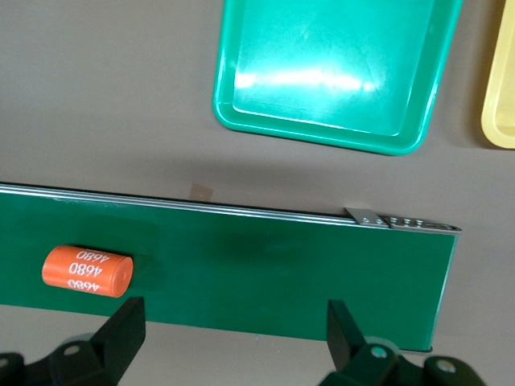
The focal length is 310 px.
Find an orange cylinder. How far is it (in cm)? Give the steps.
Location: (83, 269)
Edges: (44, 262), (130, 278)
Apparent size = √((130 − 44)² + (278 − 262)²) = 87 px
Physical size ≈ 9.4 cm
Depth = focal length × physical size ÷ apparent size = 310 × 9.4 ÷ 87 = 33.5 cm
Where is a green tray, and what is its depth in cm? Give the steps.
Location: (336, 72)
Edges: (220, 52), (440, 79)
Apparent size = √((440 − 220)² + (79 − 52)²) = 222 px
Physical size ≈ 24.9 cm
Depth = focal length × physical size ÷ apparent size = 310 × 24.9 ÷ 222 = 34.8 cm
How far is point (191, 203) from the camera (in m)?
0.38
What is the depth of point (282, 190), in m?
0.41
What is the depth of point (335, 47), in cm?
36.6
